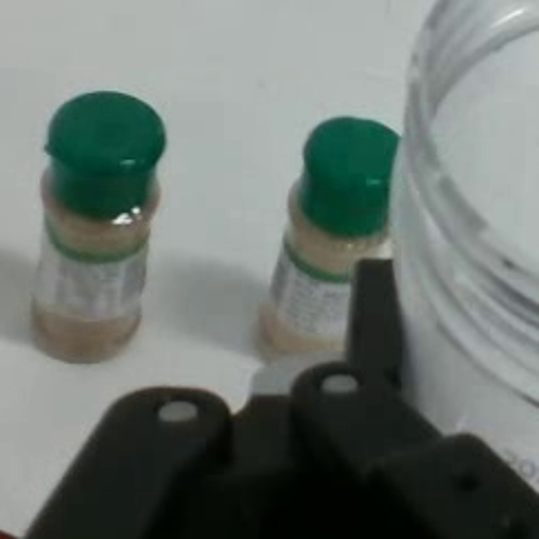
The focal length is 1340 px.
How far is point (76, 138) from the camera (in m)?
0.410
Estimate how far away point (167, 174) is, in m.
0.544
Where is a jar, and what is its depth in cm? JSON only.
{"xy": [105, 145], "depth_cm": 41.0}
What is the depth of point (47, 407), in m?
0.459
